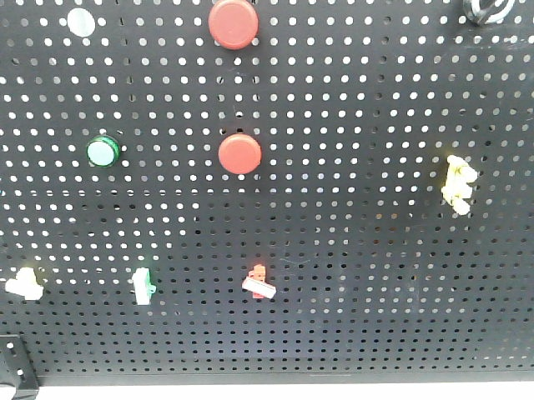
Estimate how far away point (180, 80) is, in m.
0.362
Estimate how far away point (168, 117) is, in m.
0.377
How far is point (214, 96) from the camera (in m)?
0.369
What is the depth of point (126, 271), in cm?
45.4
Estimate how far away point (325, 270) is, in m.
0.456
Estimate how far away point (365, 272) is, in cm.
45.9
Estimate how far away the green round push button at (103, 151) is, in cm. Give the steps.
Edge pixels: (103, 135), (103, 167)
Physical size ≈ 2.9 cm
Size in the image = 167 − 135 = 32 px
Focal length ≈ 410 px
Distance = focal length × physical size / size in the image = 410 × 2.9 / 32 = 37.2 cm
